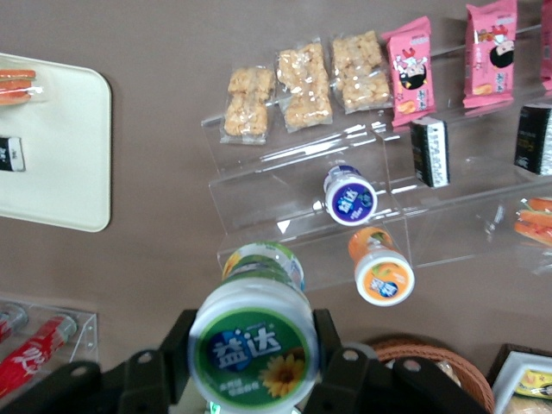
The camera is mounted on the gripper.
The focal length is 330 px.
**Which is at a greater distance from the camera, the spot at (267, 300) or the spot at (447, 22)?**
spot at (447, 22)

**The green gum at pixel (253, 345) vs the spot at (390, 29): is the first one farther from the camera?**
Nope.

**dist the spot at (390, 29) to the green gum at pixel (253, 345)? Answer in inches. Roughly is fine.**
19

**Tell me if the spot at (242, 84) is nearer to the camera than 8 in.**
Nope.

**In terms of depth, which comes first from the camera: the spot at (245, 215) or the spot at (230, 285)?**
spot at (230, 285)

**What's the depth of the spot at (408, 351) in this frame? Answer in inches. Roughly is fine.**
22

